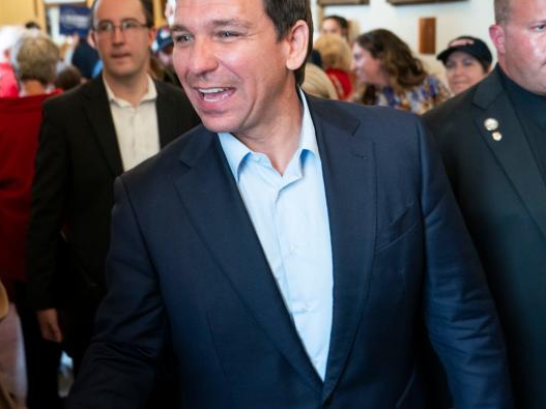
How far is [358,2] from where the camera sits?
20.6ft

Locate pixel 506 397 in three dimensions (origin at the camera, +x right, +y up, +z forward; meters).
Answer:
(0.57, -0.47, 1.66)

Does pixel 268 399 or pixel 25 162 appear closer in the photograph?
pixel 268 399

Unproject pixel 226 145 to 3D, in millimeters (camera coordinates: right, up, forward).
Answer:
(-113, 141, 1534)

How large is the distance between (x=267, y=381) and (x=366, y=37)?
11.5 ft

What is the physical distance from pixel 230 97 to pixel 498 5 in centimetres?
135

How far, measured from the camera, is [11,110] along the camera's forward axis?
3.27 meters

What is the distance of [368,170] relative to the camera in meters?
1.52

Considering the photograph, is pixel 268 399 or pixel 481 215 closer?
pixel 268 399

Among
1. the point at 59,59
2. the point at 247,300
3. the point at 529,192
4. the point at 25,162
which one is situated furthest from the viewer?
the point at 59,59

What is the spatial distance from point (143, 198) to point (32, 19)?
20632 mm

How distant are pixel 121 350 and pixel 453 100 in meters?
1.52

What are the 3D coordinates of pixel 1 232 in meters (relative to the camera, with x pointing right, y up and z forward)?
(-1.47, -0.15, 3.37)

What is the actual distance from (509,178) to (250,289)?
113 cm

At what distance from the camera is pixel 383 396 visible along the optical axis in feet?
5.10

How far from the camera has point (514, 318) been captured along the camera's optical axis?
86.4 inches

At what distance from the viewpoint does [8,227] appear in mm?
3338

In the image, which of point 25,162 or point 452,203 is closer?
point 452,203

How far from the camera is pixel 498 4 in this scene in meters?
2.33

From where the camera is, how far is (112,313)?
1462 mm

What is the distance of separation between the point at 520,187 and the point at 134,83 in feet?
5.04

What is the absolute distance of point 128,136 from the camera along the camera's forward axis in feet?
8.79

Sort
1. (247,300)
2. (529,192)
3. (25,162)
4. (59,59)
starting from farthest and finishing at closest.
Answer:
(59,59) > (25,162) > (529,192) > (247,300)
